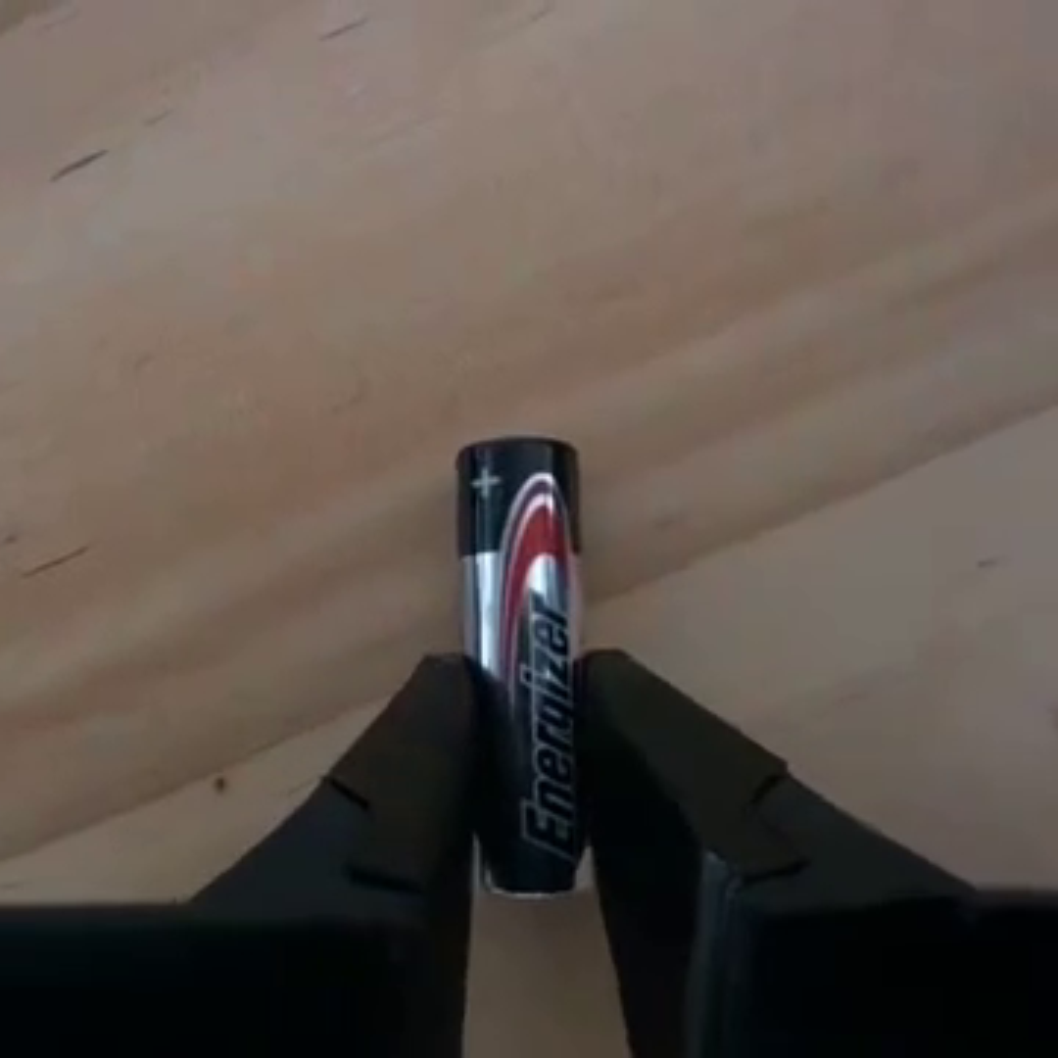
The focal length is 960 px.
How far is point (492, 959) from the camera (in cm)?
10.7
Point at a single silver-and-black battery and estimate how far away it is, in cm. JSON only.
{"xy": [521, 589], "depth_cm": 10.2}
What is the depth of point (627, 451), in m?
0.115
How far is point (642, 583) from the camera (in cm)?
11.2
